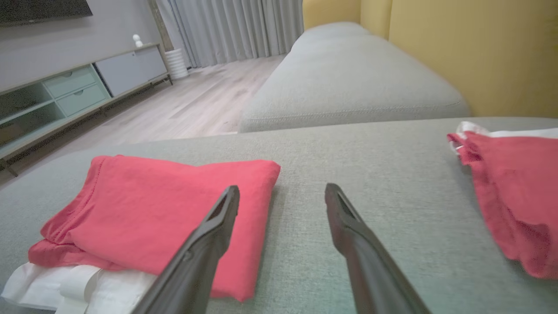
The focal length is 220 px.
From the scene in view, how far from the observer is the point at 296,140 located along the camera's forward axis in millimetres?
323

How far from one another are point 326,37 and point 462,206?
5.066ft

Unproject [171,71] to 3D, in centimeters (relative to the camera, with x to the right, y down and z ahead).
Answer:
(-144.0, -137.6, 283.1)

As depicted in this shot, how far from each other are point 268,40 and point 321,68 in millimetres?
3045

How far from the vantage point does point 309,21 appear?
2288 mm

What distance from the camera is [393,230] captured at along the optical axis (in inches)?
6.62

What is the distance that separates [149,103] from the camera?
2.183 metres

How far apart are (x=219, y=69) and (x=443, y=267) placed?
11.256ft

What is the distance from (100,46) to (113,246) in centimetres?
297.7

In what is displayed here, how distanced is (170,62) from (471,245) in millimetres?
3442

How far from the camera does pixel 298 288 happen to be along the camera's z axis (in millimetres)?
146

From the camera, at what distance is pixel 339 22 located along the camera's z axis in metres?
2.183

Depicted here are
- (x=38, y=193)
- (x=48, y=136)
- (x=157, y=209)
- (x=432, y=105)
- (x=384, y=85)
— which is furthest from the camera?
(x=48, y=136)

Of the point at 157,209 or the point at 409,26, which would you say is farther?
the point at 409,26

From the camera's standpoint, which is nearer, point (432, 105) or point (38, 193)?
point (38, 193)

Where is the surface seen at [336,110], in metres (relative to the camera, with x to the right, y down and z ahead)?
(0.130, -0.145, 0.488)

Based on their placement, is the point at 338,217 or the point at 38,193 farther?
the point at 38,193

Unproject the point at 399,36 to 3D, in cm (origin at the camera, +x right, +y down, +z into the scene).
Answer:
(57.8, -66.3, 101.1)

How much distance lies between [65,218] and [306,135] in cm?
30.1

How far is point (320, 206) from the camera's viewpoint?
0.198 metres

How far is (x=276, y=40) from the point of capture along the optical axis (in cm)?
318.1

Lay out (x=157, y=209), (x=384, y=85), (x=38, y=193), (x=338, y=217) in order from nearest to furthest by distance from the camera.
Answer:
(x=338, y=217), (x=157, y=209), (x=38, y=193), (x=384, y=85)

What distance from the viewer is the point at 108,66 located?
74.84 inches
